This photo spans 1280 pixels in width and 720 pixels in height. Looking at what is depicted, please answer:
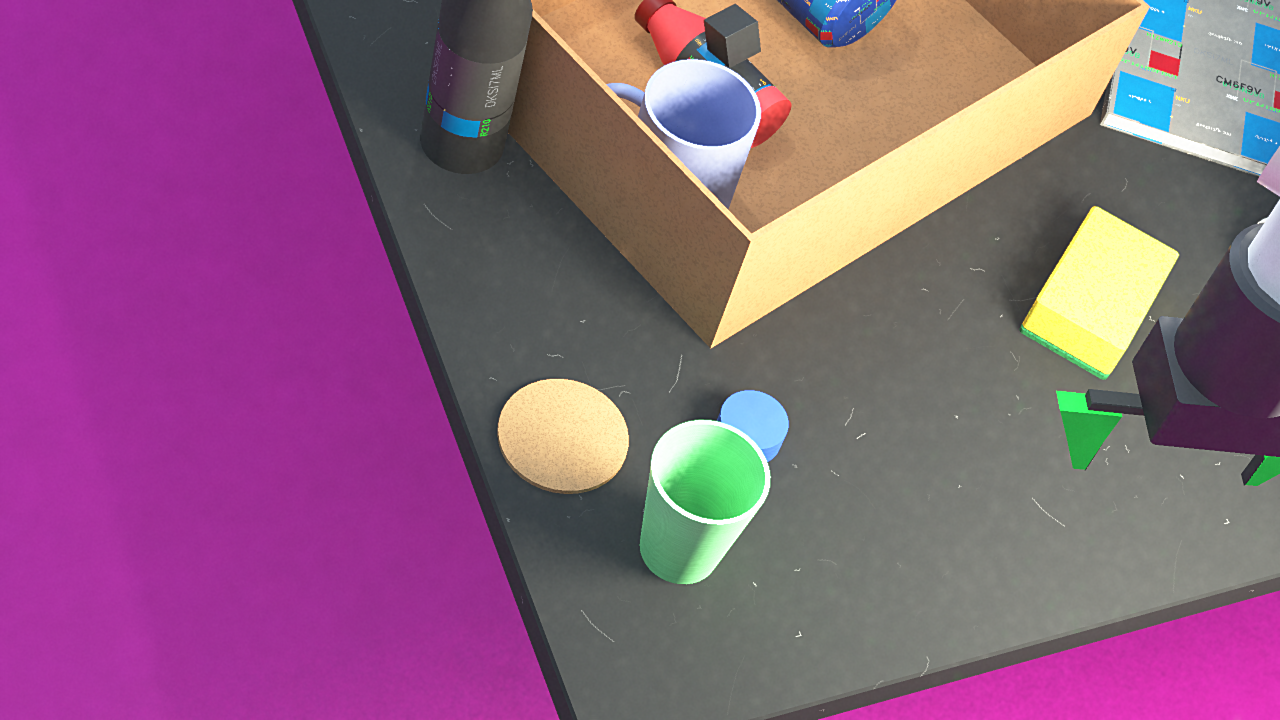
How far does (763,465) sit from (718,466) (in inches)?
1.73

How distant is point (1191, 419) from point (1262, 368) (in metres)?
0.048

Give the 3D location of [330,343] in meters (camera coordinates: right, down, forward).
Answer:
(-0.314, -0.017, 2.170)

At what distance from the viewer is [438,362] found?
140.8 cm

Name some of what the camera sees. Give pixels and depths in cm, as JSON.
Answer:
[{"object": "coaster", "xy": [562, 436], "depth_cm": 138.5}, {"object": "cylinder", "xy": [757, 419], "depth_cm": 140.1}]

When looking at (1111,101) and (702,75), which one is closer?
(702,75)

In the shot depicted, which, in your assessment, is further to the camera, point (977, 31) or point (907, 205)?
point (977, 31)

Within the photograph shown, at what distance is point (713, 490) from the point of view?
134.3 centimetres

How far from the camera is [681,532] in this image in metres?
1.281

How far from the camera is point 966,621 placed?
1.368 meters

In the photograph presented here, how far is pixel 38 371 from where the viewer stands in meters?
2.087

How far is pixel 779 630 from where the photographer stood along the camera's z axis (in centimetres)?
133.9

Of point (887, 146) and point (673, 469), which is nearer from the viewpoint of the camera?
point (673, 469)

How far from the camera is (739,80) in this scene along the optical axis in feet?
4.805

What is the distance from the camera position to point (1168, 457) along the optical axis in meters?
1.474

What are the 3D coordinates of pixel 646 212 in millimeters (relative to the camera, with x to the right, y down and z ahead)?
(4, -99, 1435)

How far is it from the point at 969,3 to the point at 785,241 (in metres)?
0.390

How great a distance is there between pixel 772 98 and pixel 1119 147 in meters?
0.292
